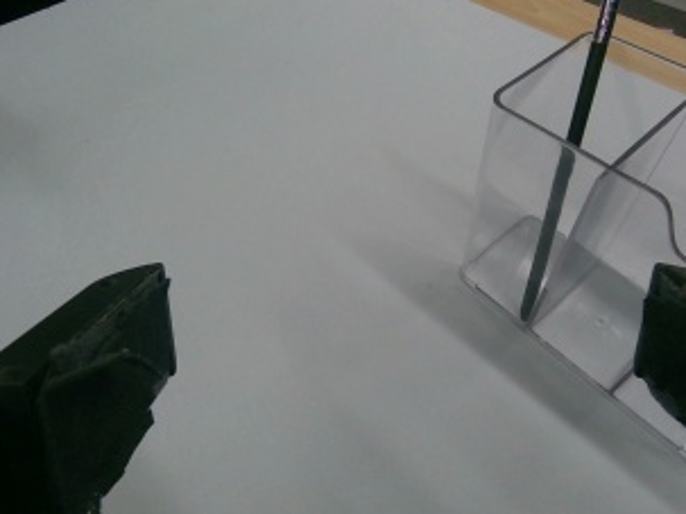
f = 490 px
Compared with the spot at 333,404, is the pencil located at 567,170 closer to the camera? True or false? True.
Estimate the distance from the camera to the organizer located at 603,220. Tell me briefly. That's 5.9 in.
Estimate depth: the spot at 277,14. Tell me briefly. Around 15.6 in.
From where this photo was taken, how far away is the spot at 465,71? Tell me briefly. It's 13.3 in away.
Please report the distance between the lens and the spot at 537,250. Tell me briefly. 7.2 in or so.
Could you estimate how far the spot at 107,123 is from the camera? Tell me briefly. About 12.9 in.
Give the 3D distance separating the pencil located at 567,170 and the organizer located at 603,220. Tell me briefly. Approximately 0.8 in.
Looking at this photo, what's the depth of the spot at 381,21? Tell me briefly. Somewhere near 15.0 in.
